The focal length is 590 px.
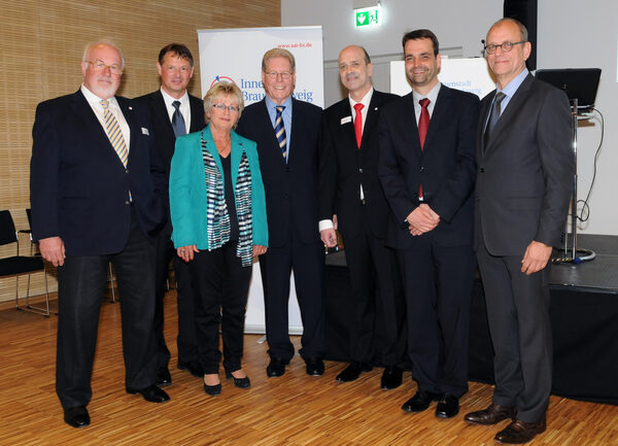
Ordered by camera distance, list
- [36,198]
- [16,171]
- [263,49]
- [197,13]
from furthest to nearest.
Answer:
[197,13], [16,171], [263,49], [36,198]

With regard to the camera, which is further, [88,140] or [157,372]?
[157,372]

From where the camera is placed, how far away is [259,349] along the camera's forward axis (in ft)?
14.4

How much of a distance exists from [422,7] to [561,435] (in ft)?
20.4

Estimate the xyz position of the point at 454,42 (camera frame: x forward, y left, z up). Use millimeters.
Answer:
(7480, -1839, 2275)

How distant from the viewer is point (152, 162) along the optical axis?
3.45 m

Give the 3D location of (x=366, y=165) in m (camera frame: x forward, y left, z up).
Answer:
(3.44, -0.33, 0.33)

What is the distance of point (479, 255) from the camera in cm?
292

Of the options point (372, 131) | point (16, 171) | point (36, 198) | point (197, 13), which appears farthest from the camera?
point (197, 13)

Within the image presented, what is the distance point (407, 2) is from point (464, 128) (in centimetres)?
544

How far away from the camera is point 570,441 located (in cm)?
278

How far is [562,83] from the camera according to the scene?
4.59m

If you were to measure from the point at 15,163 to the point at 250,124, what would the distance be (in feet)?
11.6

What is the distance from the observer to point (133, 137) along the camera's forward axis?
10.6 feet

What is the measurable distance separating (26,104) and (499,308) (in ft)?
17.3

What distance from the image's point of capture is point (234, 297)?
3.43 metres

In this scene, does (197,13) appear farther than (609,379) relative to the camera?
Yes

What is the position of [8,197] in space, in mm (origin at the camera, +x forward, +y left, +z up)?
(6027, 3053, 262)

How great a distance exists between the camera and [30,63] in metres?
6.10

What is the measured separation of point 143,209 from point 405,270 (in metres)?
1.45

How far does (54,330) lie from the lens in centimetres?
522

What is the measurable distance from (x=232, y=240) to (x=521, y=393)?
5.59ft

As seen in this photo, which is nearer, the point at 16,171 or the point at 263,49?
the point at 263,49
